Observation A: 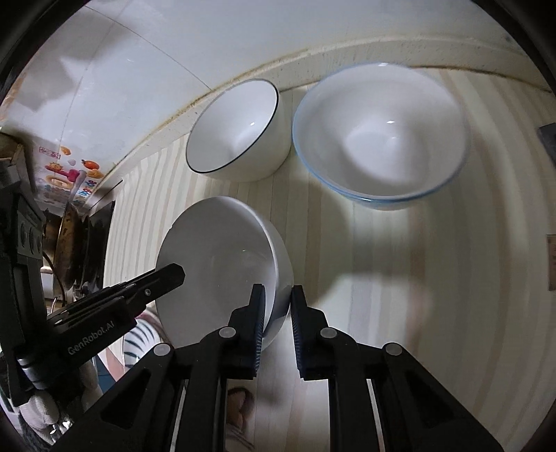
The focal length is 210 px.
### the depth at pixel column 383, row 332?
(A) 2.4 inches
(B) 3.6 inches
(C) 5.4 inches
C

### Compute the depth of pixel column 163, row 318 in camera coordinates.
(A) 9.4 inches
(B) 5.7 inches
B

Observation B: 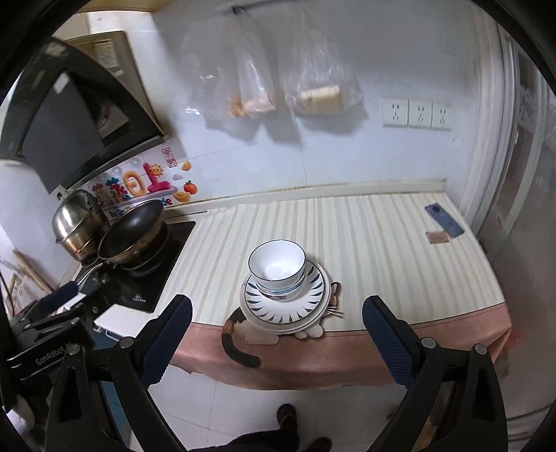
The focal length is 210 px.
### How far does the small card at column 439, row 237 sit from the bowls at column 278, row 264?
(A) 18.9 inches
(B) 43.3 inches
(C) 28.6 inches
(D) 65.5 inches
A

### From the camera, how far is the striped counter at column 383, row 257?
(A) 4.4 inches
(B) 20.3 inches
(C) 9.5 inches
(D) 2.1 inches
B

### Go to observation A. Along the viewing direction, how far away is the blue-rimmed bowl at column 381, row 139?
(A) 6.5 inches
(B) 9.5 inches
A

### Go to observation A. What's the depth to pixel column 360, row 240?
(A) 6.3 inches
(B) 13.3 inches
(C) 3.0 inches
A

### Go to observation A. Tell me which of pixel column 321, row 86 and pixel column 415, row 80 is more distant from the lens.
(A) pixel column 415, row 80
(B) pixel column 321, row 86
B

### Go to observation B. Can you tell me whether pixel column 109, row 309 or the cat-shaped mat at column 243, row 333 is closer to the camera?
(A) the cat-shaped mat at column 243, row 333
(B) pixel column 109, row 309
A

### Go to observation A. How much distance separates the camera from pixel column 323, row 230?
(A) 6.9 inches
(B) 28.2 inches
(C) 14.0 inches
A

